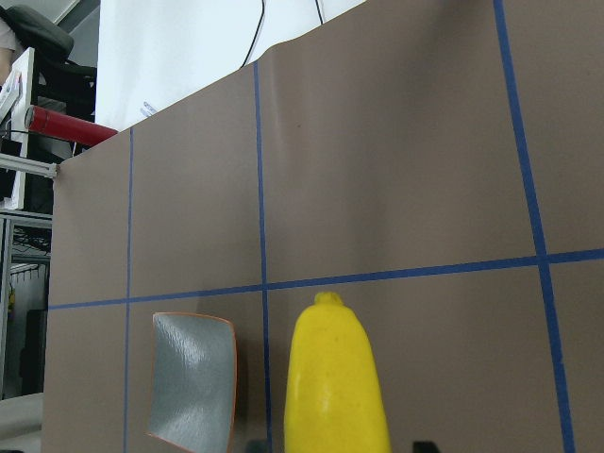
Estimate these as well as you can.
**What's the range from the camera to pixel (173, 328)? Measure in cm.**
73.9 cm.

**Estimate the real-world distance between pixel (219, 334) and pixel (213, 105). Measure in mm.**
434 mm.

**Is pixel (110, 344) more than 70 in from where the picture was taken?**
No.

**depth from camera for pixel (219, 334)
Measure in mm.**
677 mm.

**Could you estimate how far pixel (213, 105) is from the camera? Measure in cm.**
83.8 cm.

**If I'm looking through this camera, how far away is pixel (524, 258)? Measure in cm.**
47.3 cm.

